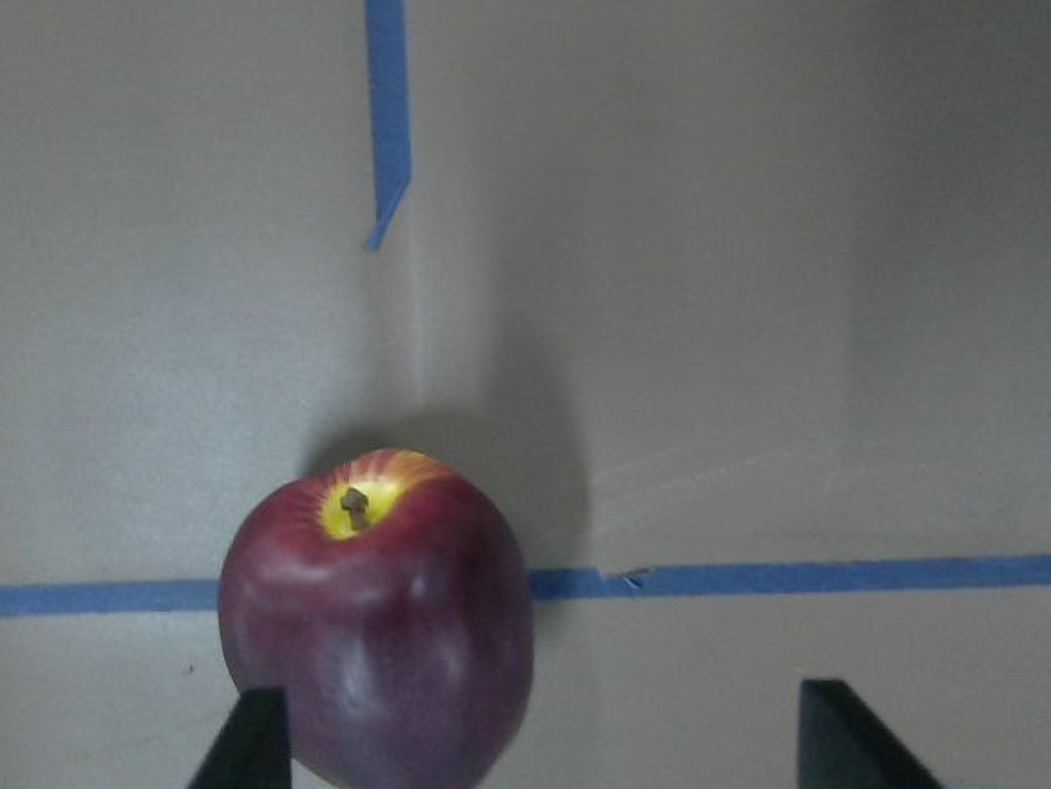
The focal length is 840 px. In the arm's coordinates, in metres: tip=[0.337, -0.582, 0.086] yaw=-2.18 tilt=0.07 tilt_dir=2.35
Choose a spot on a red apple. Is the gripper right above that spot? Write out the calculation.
Red apple: pixel (373, 585)
Where the gripper would land: (528, 616)
Error right in the picture ≈ -0.034 m
Error up in the picture ≈ 0.014 m
Picture right, in the arm's axes = (cos(yaw), sin(yaw)) = (cos(-2.18), sin(-2.18)) = (-0.572, -0.820)
Picture up, in the arm's axes = (-sin(yaw), cos(yaw)) = (0.820, -0.572)
Move = error right · picture right + error up · picture up = -0.034 · (-0.572, -0.820) + 0.014 · (0.820, -0.572) = (0.031, 0.020) m
Goal = tip + move = (0.337, -0.582) + (0.031, 0.020) = (0.368, -0.562) m
Distance to move = √(0.031² + 0.020²) = 0.037 m
Lined up (within 0.02 m)? 0.037 ≥ 0.02, so no
